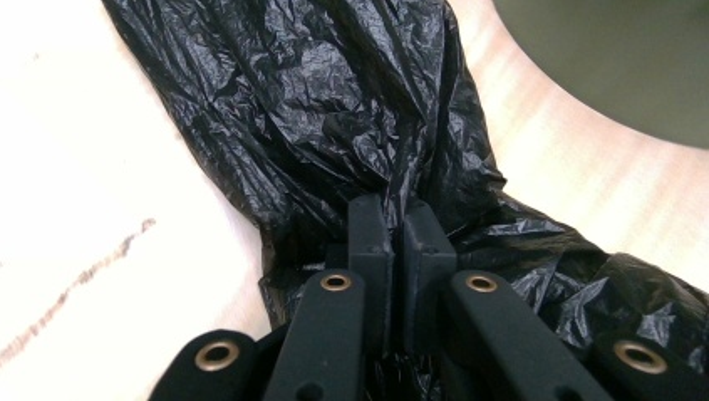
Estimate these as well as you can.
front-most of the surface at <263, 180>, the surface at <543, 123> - the surface at <263, 180>
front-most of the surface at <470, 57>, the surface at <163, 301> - the surface at <163, 301>
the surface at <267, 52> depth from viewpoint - 110 mm
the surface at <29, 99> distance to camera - 127 mm
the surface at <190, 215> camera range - 115 mm
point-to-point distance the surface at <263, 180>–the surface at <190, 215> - 35 mm
